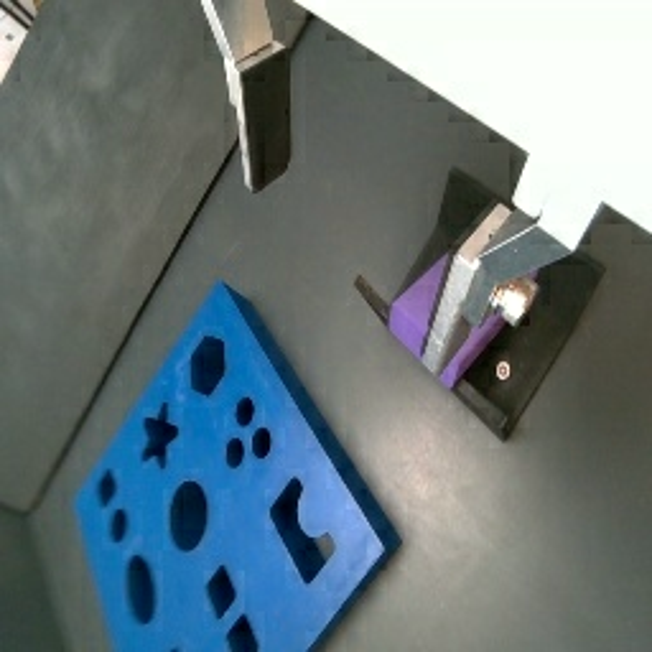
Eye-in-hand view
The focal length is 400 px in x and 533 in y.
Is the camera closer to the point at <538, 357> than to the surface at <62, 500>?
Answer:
yes
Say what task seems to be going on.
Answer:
Shape insertion or assembly
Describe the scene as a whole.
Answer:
A blue board with cutouts of various shapes lies on a dark grey surface. Nearby, a purple object sits in a black holder, with a metal gripper finger against it. Another gripper finger and a bright white area are at the top of the view.
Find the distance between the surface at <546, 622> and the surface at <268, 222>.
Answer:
0.351 metres
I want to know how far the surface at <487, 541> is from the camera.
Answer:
0.283 metres
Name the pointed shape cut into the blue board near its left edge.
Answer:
A star
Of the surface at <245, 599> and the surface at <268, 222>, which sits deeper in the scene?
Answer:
the surface at <268, 222>
